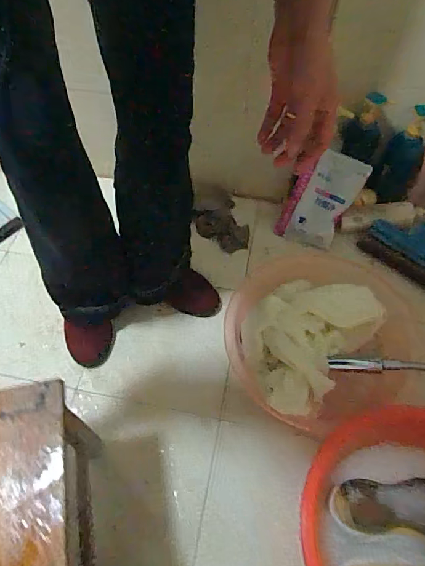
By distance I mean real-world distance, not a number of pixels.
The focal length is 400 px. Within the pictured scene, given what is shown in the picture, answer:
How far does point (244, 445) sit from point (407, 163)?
782 mm

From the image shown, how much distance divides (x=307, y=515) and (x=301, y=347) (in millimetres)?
263

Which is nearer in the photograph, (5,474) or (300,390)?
(5,474)

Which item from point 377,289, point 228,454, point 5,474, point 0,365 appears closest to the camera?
point 5,474

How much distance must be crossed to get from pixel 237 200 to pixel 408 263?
0.461 meters

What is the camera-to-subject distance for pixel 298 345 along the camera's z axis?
714 millimetres

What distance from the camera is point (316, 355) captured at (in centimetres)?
72.7

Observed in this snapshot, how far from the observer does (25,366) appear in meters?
0.861

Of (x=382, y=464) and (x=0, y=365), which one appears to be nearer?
(x=382, y=464)

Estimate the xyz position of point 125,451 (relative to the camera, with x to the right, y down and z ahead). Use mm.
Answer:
(-167, 324, 767)

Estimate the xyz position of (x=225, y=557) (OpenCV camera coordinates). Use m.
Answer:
(0.023, 0.473, 0.686)

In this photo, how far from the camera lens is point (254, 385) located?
29.01 inches

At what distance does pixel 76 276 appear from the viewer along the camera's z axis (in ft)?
2.833

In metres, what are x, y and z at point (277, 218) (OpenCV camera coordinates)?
(0.168, -0.168, 1.031)

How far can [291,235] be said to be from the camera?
1.015 meters

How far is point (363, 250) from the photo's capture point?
1.008 metres

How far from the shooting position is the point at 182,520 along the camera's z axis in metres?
0.713

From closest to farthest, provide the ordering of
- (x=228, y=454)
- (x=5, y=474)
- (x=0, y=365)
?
1. (x=5, y=474)
2. (x=228, y=454)
3. (x=0, y=365)

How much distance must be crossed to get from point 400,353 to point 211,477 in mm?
489

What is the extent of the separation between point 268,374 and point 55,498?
38.9cm

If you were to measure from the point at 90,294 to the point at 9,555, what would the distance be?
0.524 metres

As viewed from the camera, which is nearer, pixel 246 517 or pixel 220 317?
pixel 246 517

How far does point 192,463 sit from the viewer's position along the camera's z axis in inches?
30.14
